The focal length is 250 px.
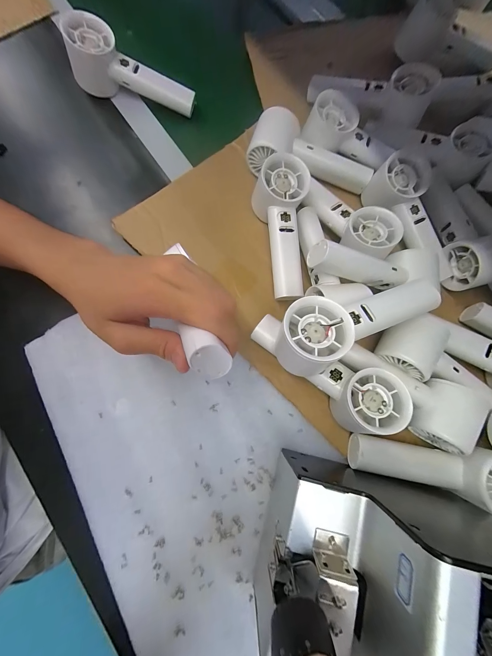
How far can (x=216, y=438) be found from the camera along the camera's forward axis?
10.44 inches

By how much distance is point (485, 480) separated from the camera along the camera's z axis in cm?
22.5

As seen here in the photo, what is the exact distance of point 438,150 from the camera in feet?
1.05

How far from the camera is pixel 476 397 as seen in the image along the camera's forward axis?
24.3 cm

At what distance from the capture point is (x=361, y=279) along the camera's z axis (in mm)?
267

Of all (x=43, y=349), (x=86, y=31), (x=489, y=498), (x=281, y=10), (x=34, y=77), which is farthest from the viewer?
(x=281, y=10)

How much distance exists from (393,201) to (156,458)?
0.39 metres

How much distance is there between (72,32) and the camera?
0.988ft

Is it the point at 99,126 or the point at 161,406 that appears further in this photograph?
the point at 99,126

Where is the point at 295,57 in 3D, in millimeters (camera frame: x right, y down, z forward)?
(81, -445, 413)

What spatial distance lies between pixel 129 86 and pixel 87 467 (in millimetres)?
476

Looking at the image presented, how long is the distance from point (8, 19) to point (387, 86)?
57.3cm

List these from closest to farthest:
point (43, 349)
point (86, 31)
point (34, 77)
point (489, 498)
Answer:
point (489, 498) < point (43, 349) < point (86, 31) < point (34, 77)

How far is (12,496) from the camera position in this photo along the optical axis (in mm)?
307

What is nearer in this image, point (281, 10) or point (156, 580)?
point (156, 580)

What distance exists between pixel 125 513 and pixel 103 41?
550mm

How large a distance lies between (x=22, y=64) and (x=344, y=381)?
0.60m

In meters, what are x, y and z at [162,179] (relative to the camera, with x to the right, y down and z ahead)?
(-0.116, -0.205, 0.346)

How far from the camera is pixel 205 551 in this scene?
242mm

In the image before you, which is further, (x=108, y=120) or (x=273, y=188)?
(x=108, y=120)

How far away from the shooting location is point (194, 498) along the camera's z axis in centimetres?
25.3

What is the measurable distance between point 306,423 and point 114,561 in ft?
0.74

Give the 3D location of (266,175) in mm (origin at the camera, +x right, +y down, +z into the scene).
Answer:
(24, -173, 286)
